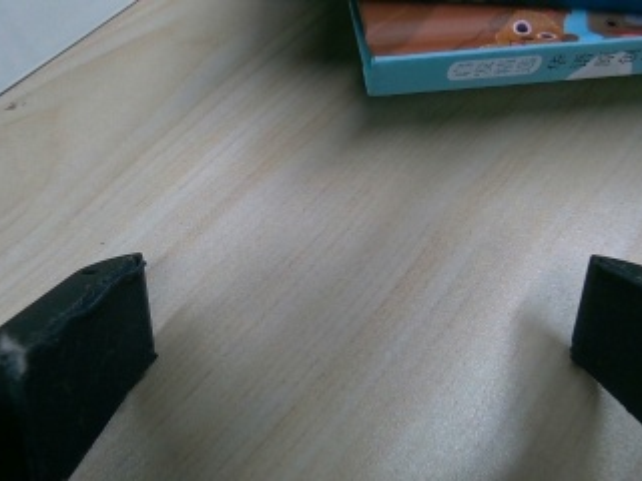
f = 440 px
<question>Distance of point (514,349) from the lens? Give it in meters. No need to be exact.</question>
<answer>0.10</answer>
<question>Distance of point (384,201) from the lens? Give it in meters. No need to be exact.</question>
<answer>0.11</answer>
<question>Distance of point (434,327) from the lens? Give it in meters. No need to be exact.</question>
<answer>0.10</answer>
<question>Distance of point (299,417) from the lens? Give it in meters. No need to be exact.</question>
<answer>0.09</answer>
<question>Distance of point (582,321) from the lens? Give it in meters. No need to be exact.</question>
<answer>0.08</answer>
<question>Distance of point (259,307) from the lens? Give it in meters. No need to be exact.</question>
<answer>0.10</answer>
